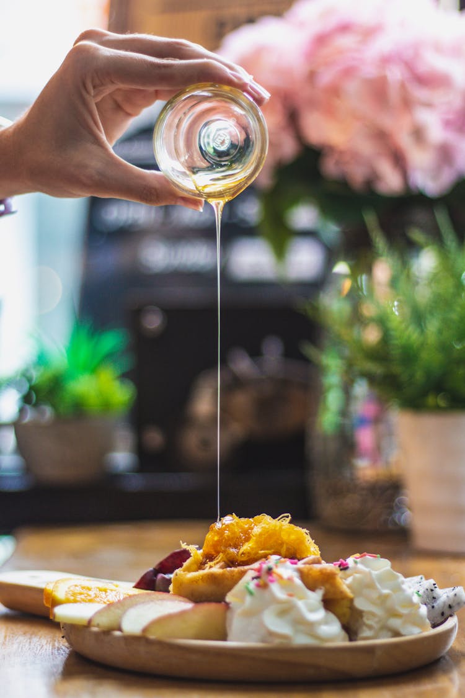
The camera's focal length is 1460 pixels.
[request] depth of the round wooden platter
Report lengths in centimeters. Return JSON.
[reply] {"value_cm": 76.8}
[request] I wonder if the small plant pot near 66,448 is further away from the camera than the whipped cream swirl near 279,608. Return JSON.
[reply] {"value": true}
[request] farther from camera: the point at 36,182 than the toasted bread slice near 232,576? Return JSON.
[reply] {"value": true}
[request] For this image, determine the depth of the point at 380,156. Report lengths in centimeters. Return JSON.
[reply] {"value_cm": 125.3}
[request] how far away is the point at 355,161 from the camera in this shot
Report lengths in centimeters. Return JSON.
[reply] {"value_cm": 127.7}
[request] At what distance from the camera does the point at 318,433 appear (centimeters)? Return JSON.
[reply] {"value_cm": 137.0}
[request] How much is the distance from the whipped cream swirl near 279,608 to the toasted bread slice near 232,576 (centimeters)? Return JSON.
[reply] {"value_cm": 5.4}
